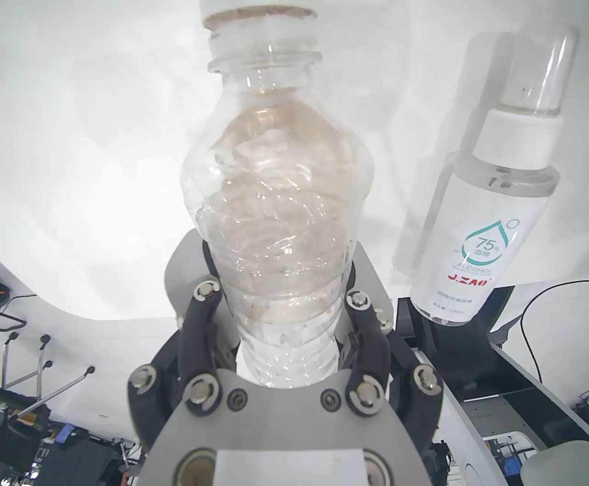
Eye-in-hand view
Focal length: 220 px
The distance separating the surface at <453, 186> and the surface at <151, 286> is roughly 8.0 in.
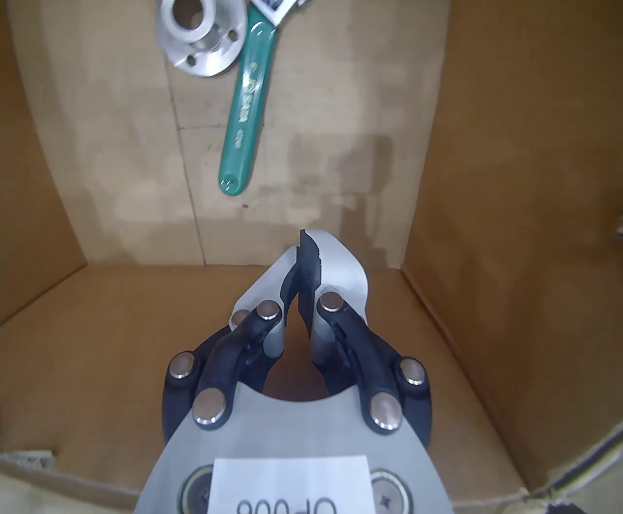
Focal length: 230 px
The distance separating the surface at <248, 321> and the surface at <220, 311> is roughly 3.7 in.
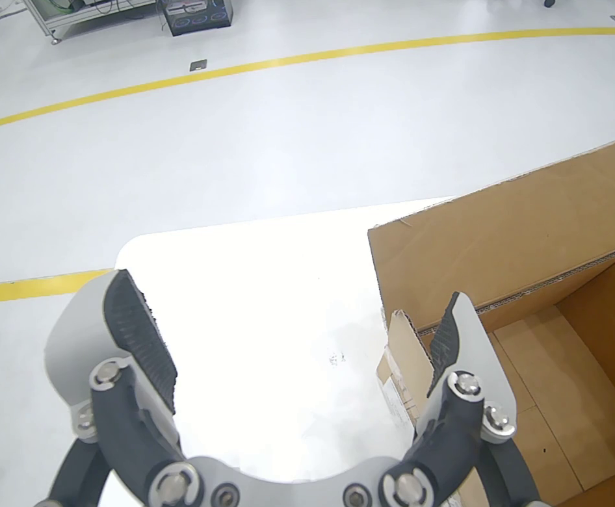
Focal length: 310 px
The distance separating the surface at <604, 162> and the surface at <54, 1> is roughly 142.1 in.
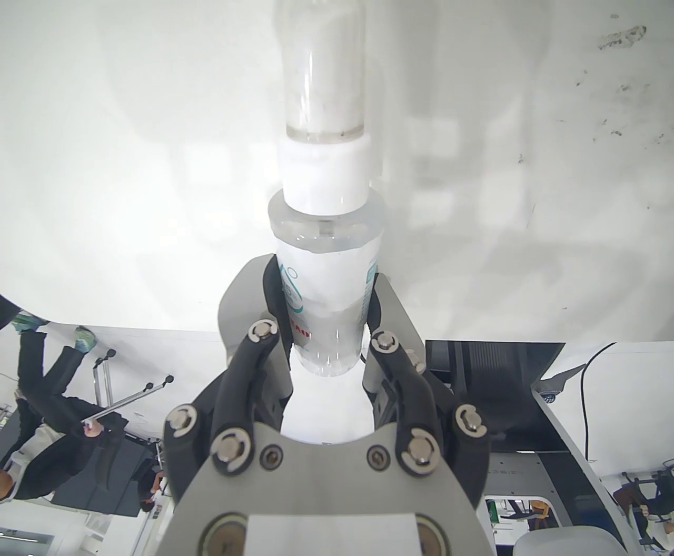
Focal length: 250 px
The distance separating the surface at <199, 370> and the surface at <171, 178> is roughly 78.7 in.
